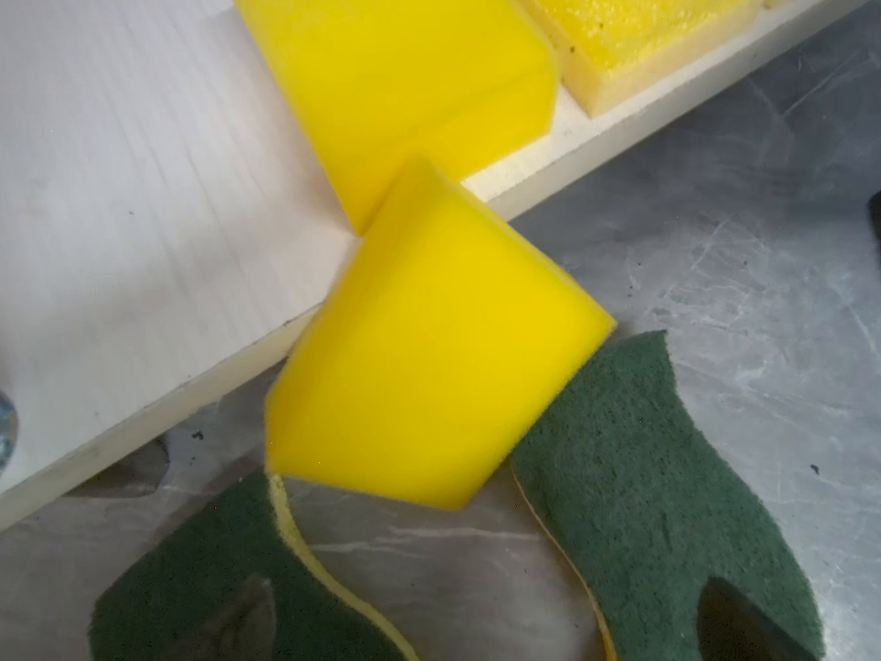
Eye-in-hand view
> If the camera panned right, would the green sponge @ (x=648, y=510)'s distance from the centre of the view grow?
no
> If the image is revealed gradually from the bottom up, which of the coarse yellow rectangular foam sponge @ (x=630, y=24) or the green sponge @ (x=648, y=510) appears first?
the green sponge
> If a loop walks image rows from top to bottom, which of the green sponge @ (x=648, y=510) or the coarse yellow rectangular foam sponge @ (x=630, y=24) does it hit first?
the coarse yellow rectangular foam sponge
